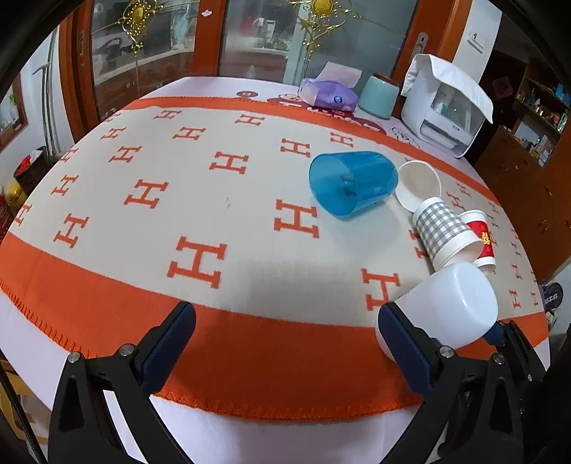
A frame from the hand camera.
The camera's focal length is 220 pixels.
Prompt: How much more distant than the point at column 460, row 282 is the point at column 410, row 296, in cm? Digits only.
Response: 3.9

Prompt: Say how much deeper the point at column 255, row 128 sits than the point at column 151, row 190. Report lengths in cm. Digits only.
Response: 12.1

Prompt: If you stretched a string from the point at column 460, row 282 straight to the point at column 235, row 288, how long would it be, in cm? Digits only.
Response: 15.9

